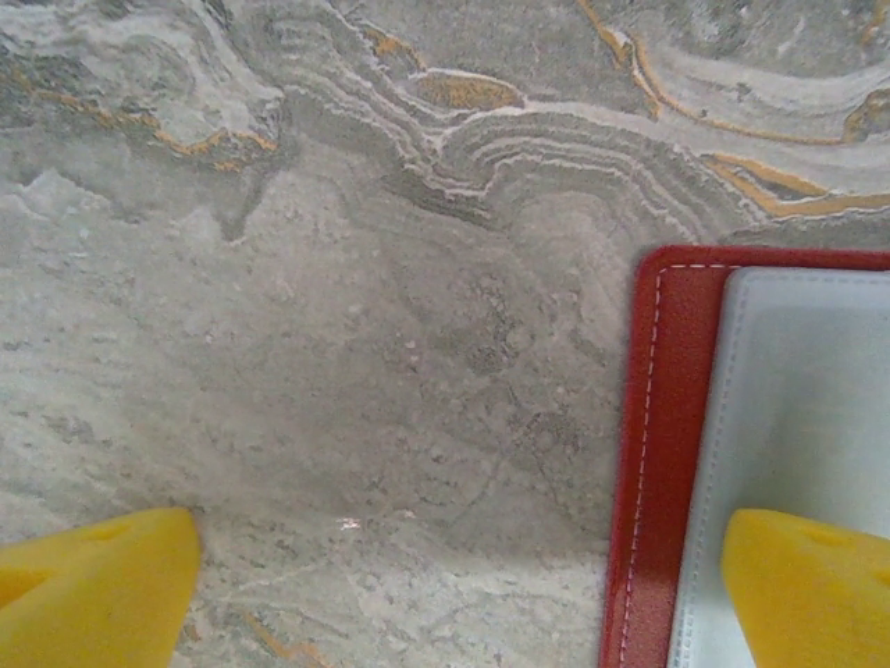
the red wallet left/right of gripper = right
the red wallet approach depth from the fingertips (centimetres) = 1.6
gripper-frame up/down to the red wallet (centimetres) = up: 3.9
